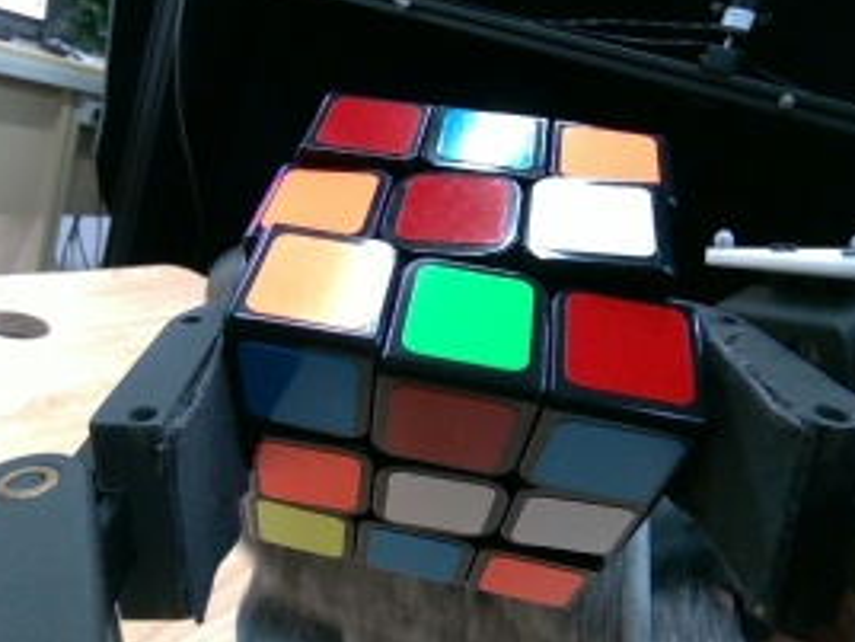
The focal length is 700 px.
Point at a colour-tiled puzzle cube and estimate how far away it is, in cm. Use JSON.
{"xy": [460, 336], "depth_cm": 8.6}
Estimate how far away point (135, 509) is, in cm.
7.5
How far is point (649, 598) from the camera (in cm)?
15.5
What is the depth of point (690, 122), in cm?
115.1
